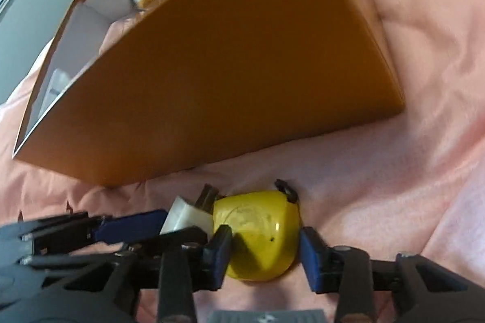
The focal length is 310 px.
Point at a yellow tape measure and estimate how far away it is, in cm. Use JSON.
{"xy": [257, 236], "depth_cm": 13.7}
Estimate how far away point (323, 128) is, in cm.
15.8
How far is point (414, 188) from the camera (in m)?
0.125
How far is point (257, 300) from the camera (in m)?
0.144
